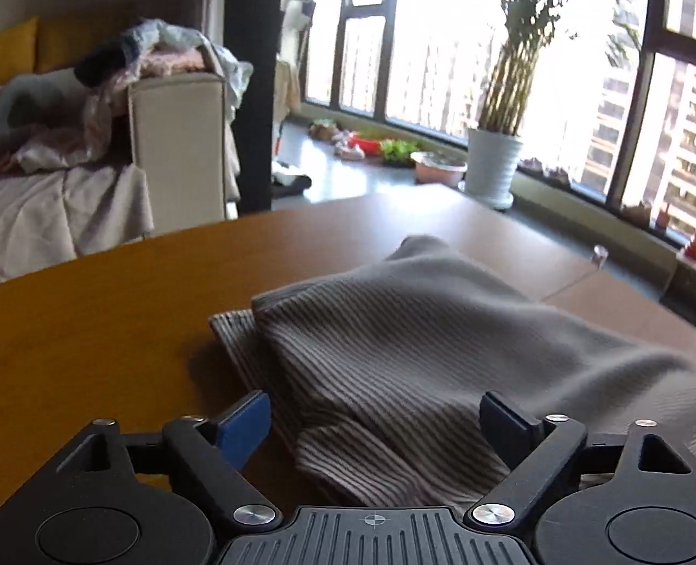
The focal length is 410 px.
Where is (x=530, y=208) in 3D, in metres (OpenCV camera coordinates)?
(0.999, -0.417, 2.066)

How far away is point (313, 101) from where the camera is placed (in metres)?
3.853

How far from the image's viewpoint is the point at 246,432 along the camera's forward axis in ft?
0.382

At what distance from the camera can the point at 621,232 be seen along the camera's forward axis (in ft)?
5.573

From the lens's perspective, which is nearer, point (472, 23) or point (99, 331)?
point (99, 331)

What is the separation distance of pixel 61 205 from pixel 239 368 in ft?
2.768

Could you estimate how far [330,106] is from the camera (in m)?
3.594

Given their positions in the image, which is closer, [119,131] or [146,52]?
[146,52]

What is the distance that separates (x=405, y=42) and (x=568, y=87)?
4.660 ft

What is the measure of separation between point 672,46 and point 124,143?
87.33 inches

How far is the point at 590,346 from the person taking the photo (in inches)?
7.68

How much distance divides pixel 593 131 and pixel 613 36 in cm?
54.5

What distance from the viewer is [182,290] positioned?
305mm

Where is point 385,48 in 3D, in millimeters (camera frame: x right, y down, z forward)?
(267, -1861, 2834)

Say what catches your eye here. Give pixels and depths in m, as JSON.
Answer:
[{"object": "wooden table", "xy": [101, 310], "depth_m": 0.274}, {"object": "grey-and-black striped knit garment", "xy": [426, 331], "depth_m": 0.203}, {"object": "potted plant", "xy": [494, 169], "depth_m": 1.930}]

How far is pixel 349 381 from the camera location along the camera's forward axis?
17.3cm

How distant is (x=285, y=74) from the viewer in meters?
1.732

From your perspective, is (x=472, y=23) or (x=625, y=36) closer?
(x=625, y=36)
